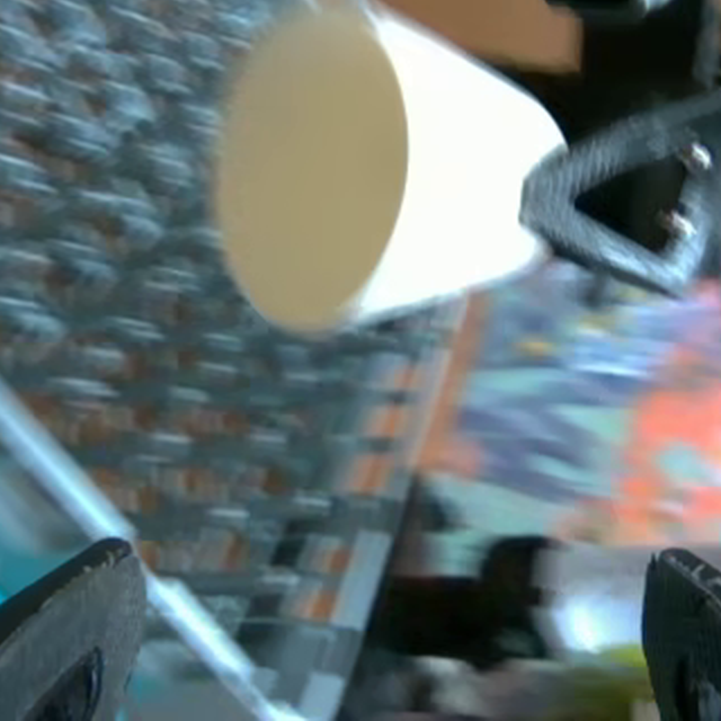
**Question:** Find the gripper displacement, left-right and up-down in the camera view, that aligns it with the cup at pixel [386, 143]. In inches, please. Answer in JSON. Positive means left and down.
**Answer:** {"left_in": 0.1, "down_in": -1.4}

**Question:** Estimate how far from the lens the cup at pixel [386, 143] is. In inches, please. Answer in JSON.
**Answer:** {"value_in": 6.2}

